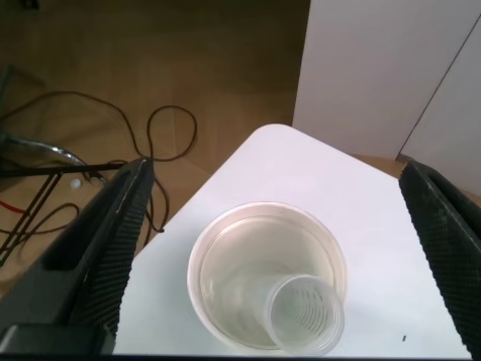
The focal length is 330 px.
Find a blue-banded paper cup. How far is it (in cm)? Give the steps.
Pixel: (267, 268)
Edges: (188, 270), (347, 284)
Apparent size = √((347 − 188)² + (284 − 270)²) = 160 px
Physical size ≈ 7.7 cm
Distance from the camera = focal length × physical size ÷ apparent size = 330 × 7.7 ÷ 160 = 15.9 cm
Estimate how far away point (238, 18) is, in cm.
190.9
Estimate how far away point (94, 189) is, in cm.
121.8
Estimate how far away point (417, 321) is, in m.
0.229
